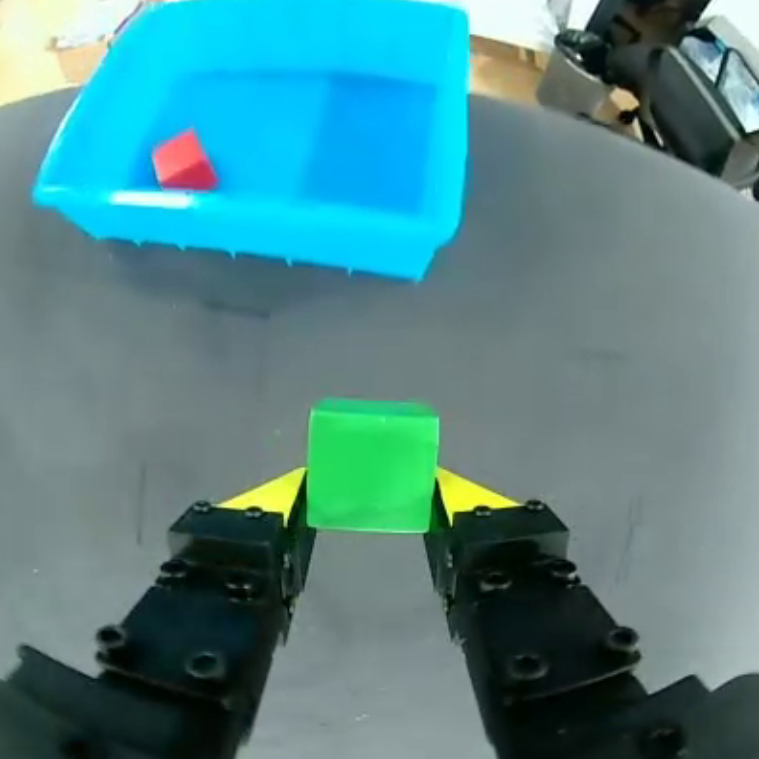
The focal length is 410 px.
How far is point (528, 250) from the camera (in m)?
0.228
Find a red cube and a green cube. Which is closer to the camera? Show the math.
Red cube: pixel (181, 161), depth ≈ 19.7 cm
Green cube: pixel (372, 453), depth ≈ 9.6 cm
Comparison: 9.6 < 19.7
Closer: green cube
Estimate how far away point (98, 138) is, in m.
0.189
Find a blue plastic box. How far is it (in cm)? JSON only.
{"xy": [321, 98], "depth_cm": 24.3}
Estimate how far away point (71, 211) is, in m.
0.165
